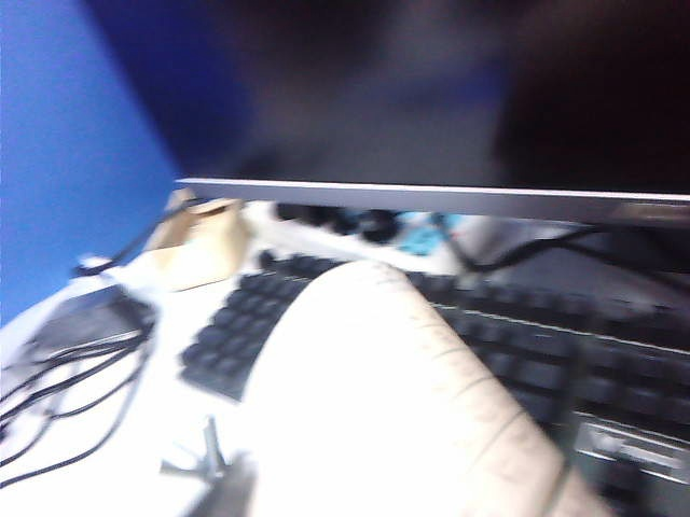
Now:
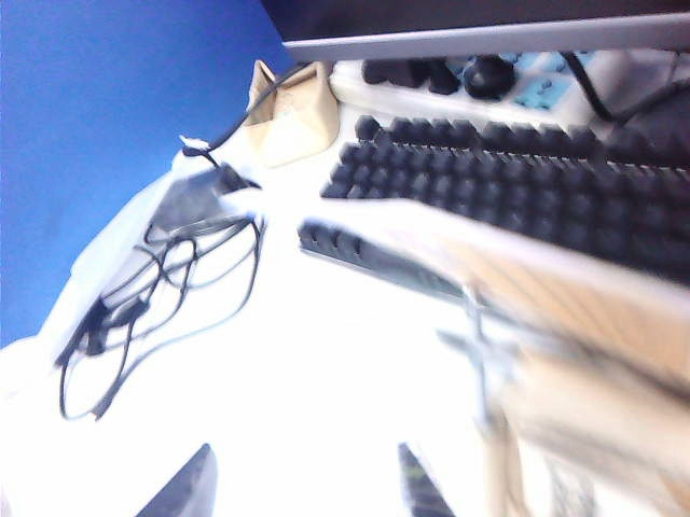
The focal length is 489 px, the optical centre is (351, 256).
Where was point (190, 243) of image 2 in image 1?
[67, 368]
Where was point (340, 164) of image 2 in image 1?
[232, 292]
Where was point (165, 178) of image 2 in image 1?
[56, 296]
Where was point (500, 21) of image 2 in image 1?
[356, 178]
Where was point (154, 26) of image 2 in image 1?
[73, 151]
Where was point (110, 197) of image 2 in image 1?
out of view
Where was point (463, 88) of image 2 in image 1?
[354, 232]
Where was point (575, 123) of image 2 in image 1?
[446, 270]
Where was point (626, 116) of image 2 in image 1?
[490, 268]
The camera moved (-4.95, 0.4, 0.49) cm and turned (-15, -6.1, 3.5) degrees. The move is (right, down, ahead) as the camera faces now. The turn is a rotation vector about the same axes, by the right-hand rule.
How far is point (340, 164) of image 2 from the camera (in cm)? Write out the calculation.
In image 1: (232, 292)
Lens distortion: small
Corrected for the turn = (232, 292) rotated by (15, 6.1, -3.5) degrees = (283, 169)
Shift in x = 283 - 340 = -57 px
Pixels from centre = 283 - 351 = -68 px
Depth = (focal length × move right - pixels from centre × move ahead) / shift = (489 × (-4.95) - (-68) × 0.49) / (-57) = (-2420.55 - (-33.32)) / (-57) = -2387.23 / (-57) = 41.9 cm
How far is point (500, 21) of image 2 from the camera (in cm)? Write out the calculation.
In image 1: (356, 178)
Lens distortion: small
Corrected for the turn = (356, 178) rotated by (15, 6.1, -3.5) degrees = (402, 35)
Shift in x = 402 - 500 = -98 px
Pixels from centre = 402 - 351 = 51 px
Depth = (focal length × move right - pixels from centre × move ahead) / shift = (489 × (-4.95) - 51 × 0.49) / (-98) = (-2420.55 - 24.99) / (-98) = -2445.54 / (-98) = 25.0 cm
